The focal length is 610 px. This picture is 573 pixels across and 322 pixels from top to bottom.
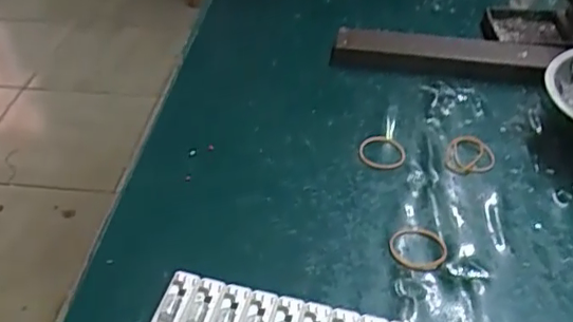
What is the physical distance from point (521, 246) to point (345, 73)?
0.19 m

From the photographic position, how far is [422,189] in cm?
39.0

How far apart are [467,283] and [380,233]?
0.06 m

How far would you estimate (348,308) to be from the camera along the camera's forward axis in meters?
0.32

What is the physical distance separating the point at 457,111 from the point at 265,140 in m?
0.14

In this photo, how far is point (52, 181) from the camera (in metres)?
1.47

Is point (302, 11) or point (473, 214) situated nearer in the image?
point (473, 214)

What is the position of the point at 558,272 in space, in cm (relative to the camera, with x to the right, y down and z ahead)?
(15.2, 6.3, 34.2)

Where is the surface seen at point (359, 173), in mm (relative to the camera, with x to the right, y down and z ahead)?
(48, 8, 401)

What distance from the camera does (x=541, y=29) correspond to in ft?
1.74

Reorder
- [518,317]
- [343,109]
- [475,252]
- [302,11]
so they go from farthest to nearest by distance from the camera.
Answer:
[302,11] → [343,109] → [475,252] → [518,317]

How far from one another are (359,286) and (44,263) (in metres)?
1.10

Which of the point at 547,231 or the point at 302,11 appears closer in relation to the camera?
the point at 547,231

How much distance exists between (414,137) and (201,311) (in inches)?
7.67

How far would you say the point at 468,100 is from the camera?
461mm

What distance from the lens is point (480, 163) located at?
1.332 feet

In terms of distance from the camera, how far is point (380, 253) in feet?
1.15

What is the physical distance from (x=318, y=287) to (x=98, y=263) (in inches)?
5.00

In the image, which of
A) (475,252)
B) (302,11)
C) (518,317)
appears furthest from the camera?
(302,11)

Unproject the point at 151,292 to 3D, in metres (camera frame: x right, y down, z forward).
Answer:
(-0.073, 0.072, 0.332)

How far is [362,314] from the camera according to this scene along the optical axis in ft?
1.05

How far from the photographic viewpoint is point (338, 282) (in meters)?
0.34
